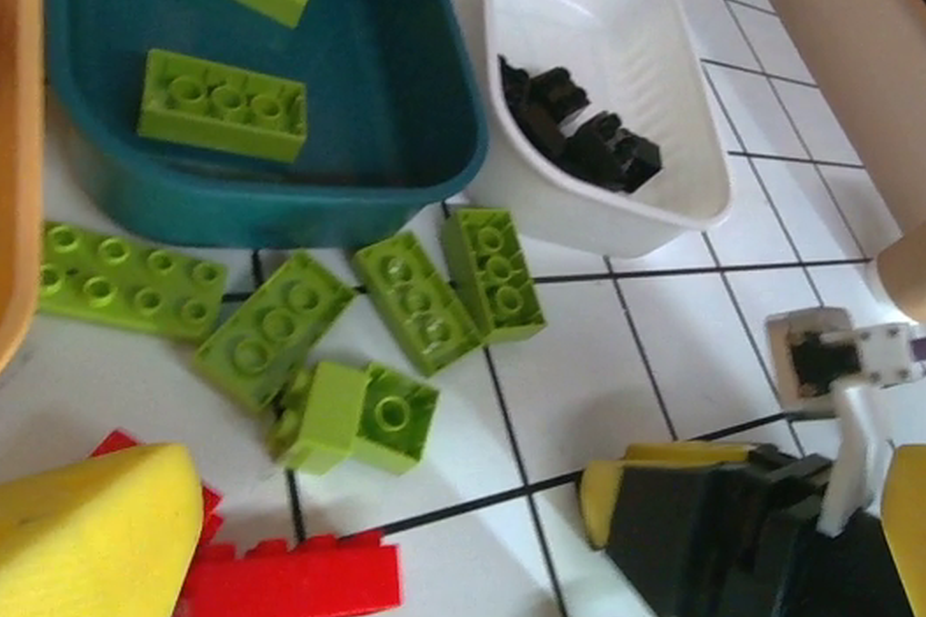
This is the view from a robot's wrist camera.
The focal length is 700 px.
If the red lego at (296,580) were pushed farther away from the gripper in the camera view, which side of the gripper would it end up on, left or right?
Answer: left
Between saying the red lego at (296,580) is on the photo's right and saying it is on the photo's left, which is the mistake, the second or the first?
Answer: the first
